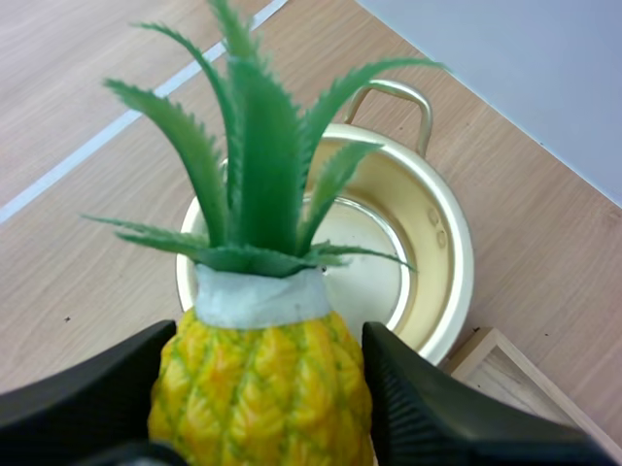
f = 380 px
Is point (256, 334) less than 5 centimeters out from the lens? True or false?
False

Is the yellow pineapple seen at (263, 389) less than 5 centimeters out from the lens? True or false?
False

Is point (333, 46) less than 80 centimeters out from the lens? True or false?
True

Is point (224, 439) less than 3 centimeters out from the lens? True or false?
False

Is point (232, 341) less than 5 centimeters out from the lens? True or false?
False

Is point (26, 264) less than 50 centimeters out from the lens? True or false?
True

